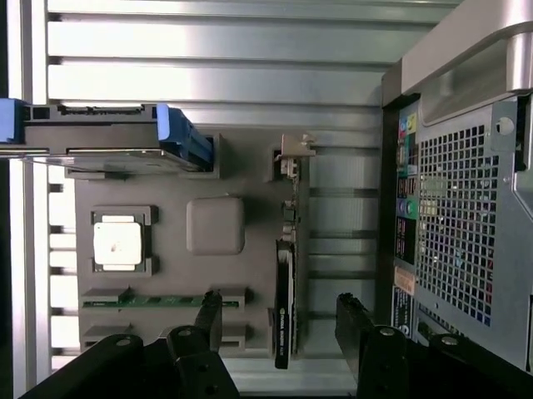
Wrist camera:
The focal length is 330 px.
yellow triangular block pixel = No yellow triangular block in this image
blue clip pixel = (185, 137)
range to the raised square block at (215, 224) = 16.6 centimetres
